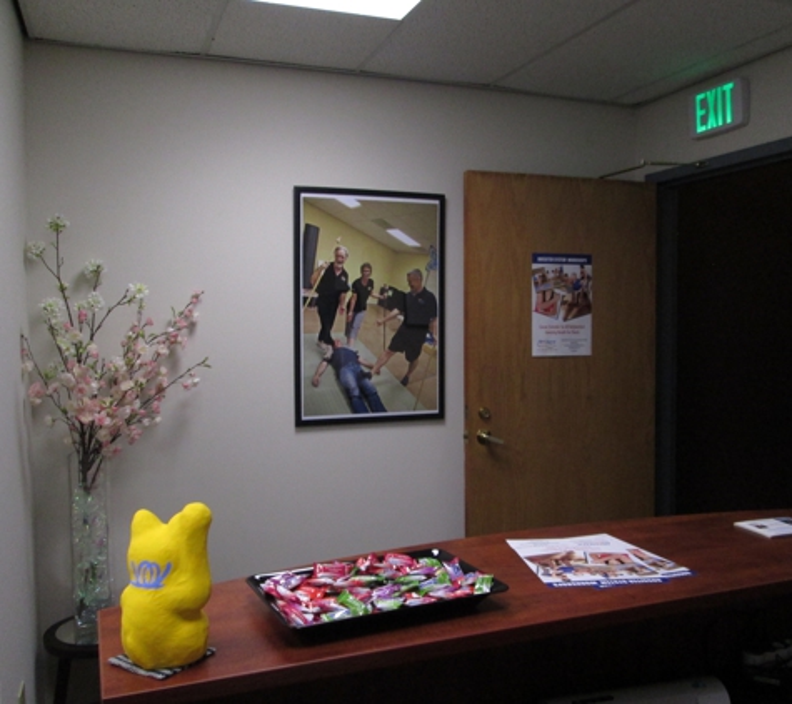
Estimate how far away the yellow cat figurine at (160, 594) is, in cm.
116.8
